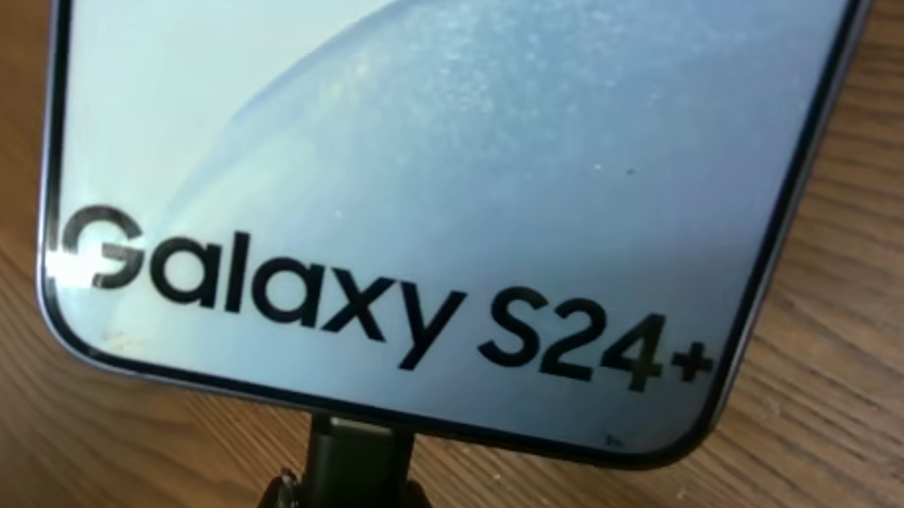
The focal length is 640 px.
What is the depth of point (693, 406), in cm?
6.7
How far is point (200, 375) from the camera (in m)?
0.070
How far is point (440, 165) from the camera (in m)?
0.064
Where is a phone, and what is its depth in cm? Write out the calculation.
Location: (428, 146)
Edge pixels: (42, 197), (797, 197)
Apparent size = 797 − 42 = 755 px
Actual size ≈ 7.7 cm
Distance = focal length × actual size ÷ apparent size = 640 × 7.7 ÷ 755 = 6.5 cm
